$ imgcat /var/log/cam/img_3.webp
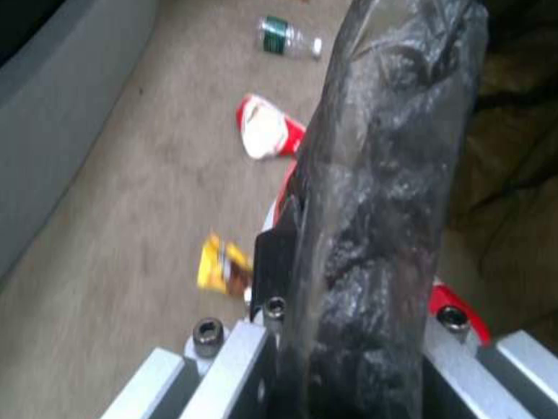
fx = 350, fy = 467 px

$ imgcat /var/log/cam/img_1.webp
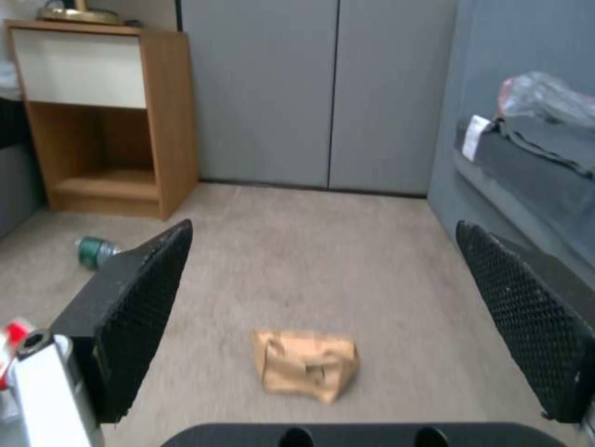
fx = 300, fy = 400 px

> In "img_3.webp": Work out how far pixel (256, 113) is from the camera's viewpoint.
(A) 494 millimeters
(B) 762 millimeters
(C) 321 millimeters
B
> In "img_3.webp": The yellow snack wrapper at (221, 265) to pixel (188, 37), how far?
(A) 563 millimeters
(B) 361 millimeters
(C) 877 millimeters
A
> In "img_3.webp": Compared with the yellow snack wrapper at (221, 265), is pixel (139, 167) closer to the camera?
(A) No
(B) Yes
A
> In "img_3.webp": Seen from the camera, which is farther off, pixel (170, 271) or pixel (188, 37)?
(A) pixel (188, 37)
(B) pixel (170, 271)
A
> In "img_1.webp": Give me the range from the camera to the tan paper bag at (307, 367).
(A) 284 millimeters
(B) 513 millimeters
B
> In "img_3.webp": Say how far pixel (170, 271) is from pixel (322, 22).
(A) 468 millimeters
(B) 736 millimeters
B
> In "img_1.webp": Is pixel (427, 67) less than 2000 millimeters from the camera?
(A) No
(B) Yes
B
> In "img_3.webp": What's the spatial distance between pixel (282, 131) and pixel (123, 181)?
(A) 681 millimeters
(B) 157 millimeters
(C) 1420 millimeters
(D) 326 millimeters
D
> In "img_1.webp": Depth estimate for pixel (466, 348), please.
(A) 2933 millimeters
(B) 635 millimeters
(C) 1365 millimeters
B
